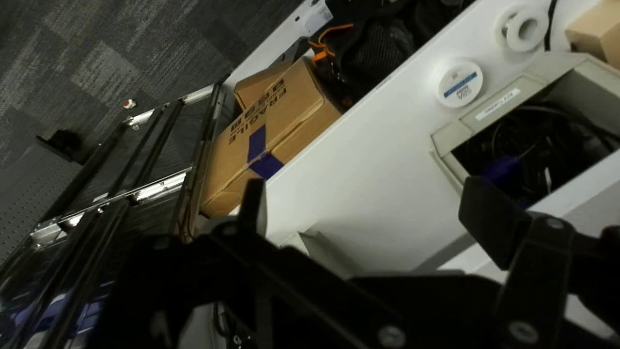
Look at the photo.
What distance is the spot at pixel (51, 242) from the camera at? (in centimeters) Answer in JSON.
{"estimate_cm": 74.8}

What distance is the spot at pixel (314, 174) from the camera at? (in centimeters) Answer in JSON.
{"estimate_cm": 55.7}

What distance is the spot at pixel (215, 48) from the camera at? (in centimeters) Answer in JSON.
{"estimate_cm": 145.3}

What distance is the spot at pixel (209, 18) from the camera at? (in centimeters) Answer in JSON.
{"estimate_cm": 139.5}

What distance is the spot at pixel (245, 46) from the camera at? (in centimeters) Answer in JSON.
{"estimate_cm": 146.7}

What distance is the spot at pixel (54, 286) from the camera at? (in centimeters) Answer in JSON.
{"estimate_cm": 58.2}

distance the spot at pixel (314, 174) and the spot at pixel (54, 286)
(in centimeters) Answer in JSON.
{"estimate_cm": 46.6}

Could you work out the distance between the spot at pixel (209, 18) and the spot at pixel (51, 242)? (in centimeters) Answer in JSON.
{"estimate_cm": 100.3}

